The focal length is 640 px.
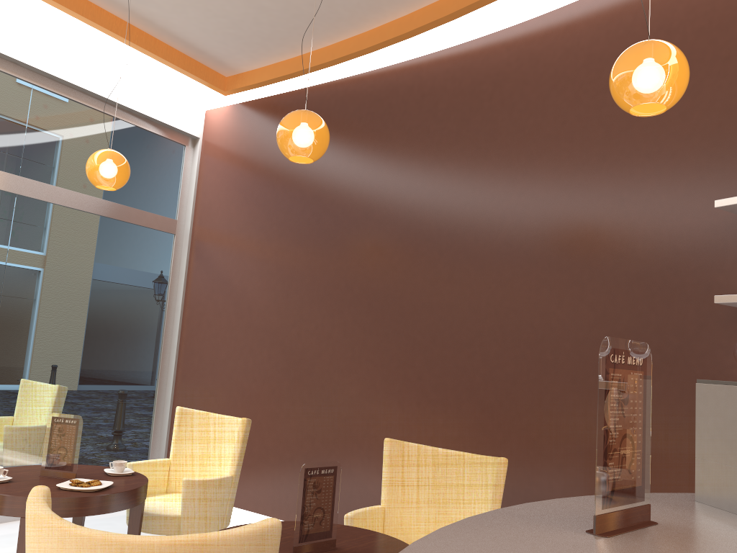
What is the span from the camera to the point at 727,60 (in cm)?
326

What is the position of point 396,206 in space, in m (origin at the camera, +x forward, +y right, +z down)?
(4.91, 0.21, -0.54)

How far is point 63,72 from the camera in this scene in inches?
205

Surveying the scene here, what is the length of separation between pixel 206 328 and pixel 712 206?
4343 millimetres

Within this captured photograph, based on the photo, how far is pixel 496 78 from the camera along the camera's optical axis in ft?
14.7

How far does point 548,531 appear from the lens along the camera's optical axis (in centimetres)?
133

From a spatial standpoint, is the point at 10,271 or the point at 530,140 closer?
the point at 530,140

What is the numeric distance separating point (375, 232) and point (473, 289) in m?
1.03

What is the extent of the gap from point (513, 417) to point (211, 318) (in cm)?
312

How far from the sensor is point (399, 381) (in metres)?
4.65

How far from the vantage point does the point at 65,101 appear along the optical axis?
5304 mm

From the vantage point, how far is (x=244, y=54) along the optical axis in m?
5.61

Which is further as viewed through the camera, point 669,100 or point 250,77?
point 250,77

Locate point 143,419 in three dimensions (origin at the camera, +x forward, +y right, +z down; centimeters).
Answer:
(590, -208, 132)

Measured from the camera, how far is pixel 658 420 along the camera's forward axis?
10.9 feet

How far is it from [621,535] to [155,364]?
17.5 feet

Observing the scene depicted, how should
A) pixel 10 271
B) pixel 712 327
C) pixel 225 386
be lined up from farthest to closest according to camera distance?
pixel 225 386 → pixel 10 271 → pixel 712 327

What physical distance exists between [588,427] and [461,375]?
0.95 metres

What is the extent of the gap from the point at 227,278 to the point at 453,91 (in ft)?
8.75

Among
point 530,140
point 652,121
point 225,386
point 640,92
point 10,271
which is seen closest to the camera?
point 640,92

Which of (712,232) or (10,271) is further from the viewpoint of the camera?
(10,271)

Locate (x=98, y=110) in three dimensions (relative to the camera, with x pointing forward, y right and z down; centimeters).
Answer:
(555, -235, -144)

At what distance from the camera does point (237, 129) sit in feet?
20.2
